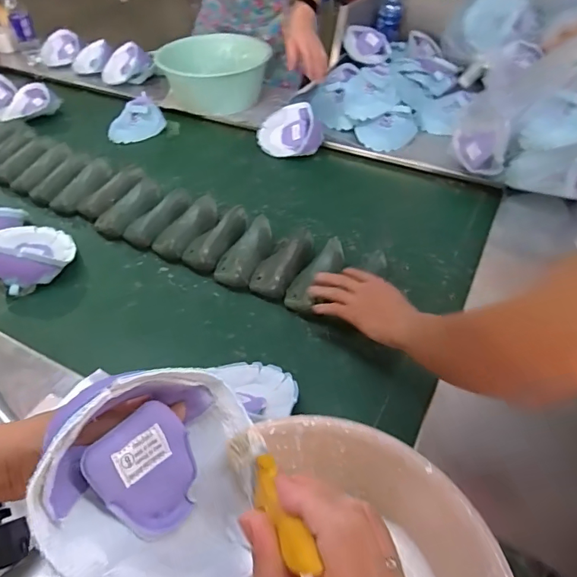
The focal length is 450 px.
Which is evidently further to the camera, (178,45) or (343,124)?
(178,45)

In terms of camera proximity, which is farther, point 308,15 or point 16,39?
point 16,39

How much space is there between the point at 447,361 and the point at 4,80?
151.1 cm

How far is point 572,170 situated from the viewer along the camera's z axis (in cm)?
85.9

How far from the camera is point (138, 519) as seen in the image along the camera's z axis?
0.282m

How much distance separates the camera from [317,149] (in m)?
1.133

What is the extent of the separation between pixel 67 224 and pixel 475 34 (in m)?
1.171

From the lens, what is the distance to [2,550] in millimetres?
319

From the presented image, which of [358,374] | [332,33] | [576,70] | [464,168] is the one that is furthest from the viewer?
[332,33]

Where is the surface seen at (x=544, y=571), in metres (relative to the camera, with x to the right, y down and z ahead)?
(0.229, 0.254, 0.403)

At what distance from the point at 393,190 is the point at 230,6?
0.985m

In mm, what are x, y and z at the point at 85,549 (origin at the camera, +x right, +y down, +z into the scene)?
(-116, 149, 256)

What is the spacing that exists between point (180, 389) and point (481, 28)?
1.345m

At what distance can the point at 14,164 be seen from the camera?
40.97 inches

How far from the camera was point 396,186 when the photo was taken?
1.035 meters

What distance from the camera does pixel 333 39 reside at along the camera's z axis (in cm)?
132.7

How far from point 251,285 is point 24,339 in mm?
367

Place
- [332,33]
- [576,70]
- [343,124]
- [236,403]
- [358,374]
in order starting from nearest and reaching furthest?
[236,403] → [358,374] → [576,70] → [343,124] → [332,33]

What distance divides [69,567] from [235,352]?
0.457m

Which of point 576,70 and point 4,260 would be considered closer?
point 4,260

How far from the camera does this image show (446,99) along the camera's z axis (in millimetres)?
1198

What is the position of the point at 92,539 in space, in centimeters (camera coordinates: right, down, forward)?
(-11.5, 14.7, 26.3)

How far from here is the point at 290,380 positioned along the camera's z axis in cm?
63.4
